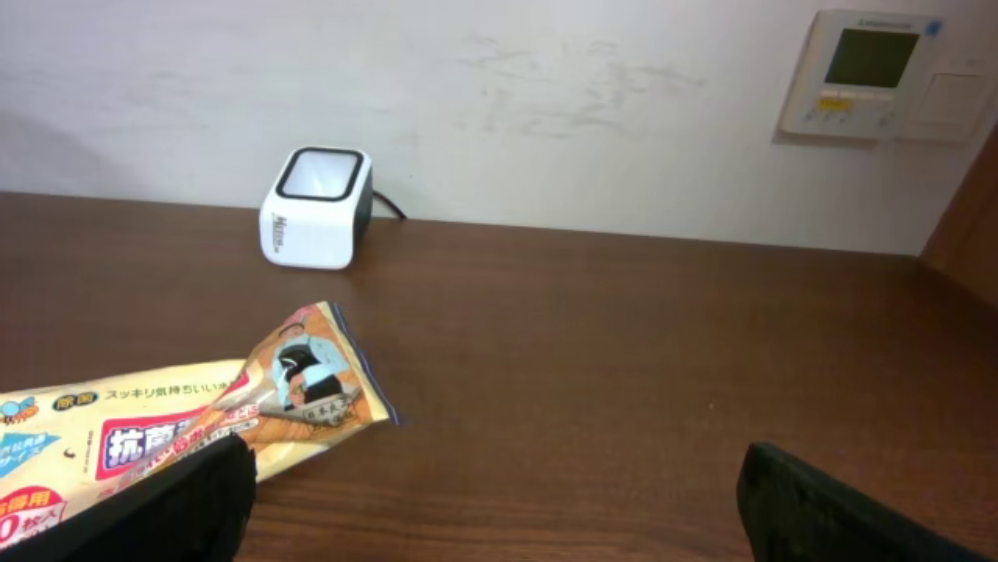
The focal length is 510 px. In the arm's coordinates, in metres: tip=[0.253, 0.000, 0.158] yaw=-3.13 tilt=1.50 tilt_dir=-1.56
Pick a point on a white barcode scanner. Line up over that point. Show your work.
White barcode scanner: at (320, 197)
Spot straight below the gripper: below the image
Error right in the image ≈ -0.165 m
Error up in the image ≈ 0.400 m
Image right, in the arm's axes = (cos(yaw), sin(yaw)) = (cos(-3.13), sin(-3.13)) = (-1.000, -0.012)
Image up, in the arm's axes = (-sin(yaw), cos(yaw)) = (0.012, -1.000)
Move = error right × image right + error up × image up = -0.165 × (-1.000, -0.012) + 0.400 × (0.012, -1.000) = (0.170, -0.398) m
New position = tip + move = (0.253, 0.000) + (0.170, -0.398) = (0.423, -0.398) m
Distance to move = √(0.170² + (-0.398)²) = 0.433 m
Lined up to begin with (within 0.02 m)? 0.433 ≥ 0.02, so no
